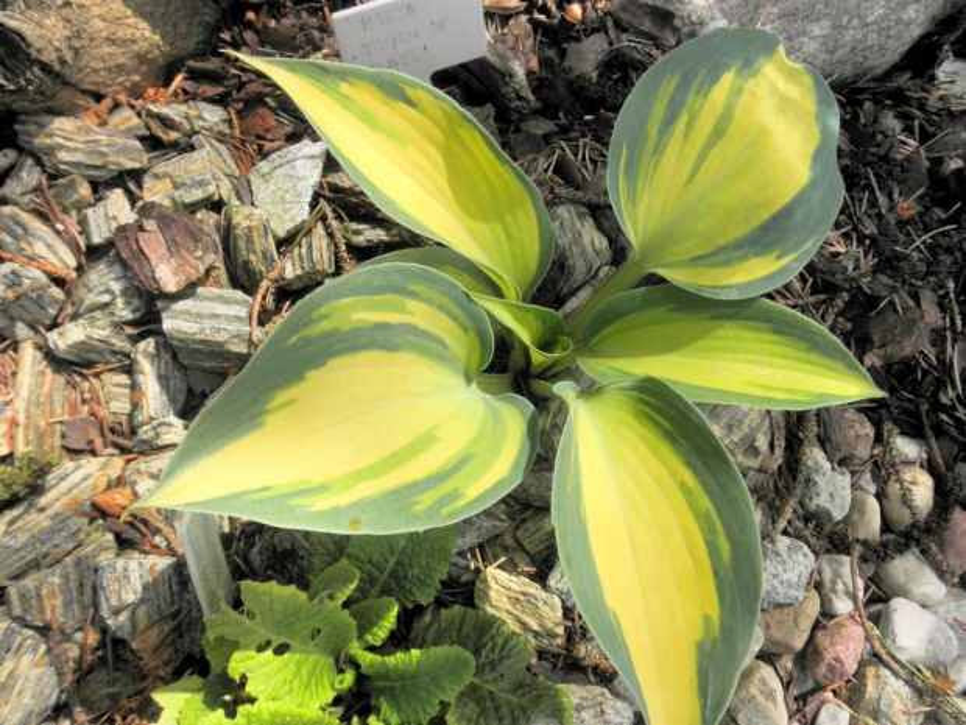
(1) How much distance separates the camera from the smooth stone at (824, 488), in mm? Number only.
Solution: 481
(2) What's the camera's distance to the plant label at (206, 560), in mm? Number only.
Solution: 402
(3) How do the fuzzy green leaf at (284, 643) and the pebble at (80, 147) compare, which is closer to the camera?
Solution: fuzzy green leaf
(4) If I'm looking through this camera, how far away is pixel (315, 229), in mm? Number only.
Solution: 496
